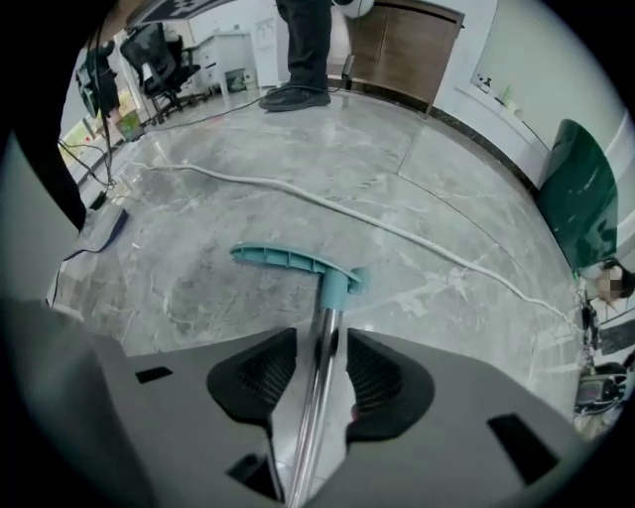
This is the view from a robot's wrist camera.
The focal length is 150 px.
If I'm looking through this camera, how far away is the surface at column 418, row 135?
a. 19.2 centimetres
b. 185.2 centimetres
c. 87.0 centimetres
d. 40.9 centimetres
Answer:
d
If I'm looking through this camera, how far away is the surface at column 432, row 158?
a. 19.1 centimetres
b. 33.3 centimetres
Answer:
b
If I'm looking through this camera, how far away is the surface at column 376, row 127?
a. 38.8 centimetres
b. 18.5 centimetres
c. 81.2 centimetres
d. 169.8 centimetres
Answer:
a
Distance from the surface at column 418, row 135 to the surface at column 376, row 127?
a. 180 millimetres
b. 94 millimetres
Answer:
a
